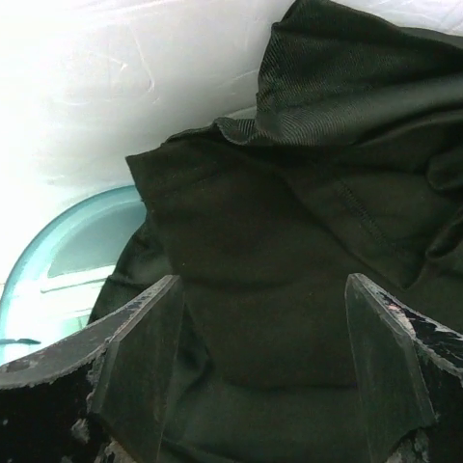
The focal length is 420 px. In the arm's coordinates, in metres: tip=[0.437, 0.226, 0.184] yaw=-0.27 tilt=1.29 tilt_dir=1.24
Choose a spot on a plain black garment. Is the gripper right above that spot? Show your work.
Plain black garment: pixel (421, 169)
Where the gripper would land: (231, 324)
Gap right in the picture: about 0.089 m
Gap up in the picture: about 0.073 m
Picture right, in the arm's axes = (cos(yaw), sin(yaw)) = (cos(-0.27), sin(-0.27)) = (0.964, -0.267)
Picture up, in the arm's axes = (-sin(yaw), cos(yaw)) = (0.267, 0.964)
Move = gap right * picture right + gap up * picture up = 0.089 * (0.964, -0.267) + 0.073 * (0.267, 0.964) = (0.105, 0.047) m
Target = tip + move = (0.437, 0.226) + (0.105, 0.047) = (0.542, 0.273) m
Length of the move = sqrt(0.105^2 + 0.047^2) = 0.115 m
Lined up (within 0.02 m)? 0.115 >= 0.02, so no
